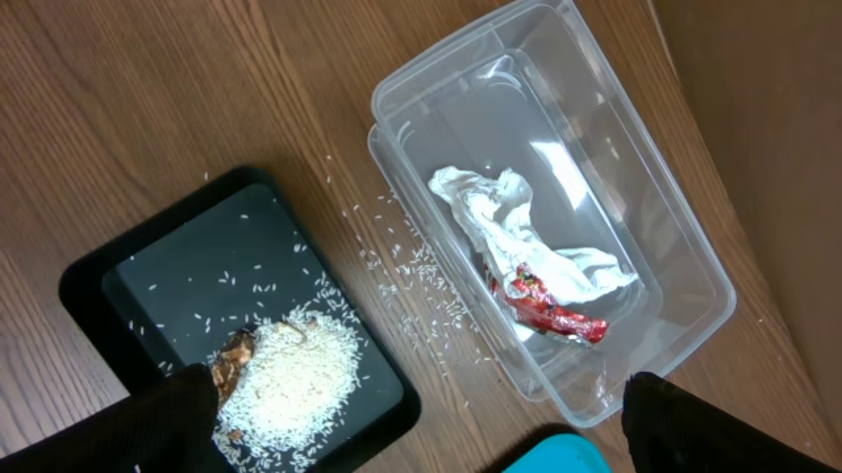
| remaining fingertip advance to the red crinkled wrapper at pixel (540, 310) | 26.3 centimetres |
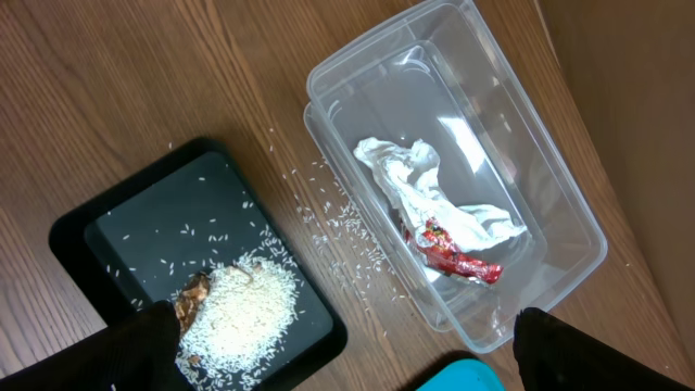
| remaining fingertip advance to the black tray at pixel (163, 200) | 26.6 centimetres |
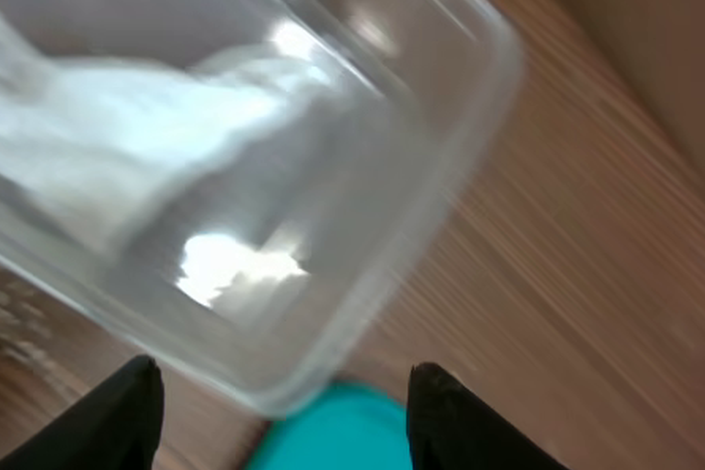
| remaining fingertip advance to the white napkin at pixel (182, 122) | 16.0 centimetres |
